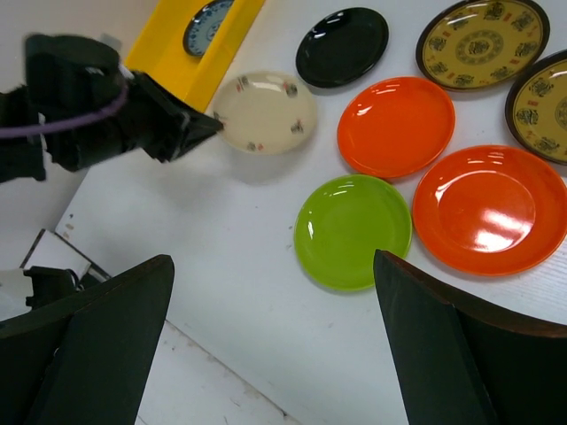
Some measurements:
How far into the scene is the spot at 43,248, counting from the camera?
Somewhere near 73.4 cm.

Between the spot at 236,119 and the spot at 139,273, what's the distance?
Just about 42.0 cm.

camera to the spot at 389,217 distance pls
The depth is 42.7 cm.

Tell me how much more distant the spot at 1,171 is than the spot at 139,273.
Something like 18.0 cm.

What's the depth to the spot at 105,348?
Close to 9.4 cm.

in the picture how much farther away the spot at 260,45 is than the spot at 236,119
14.0 cm behind.

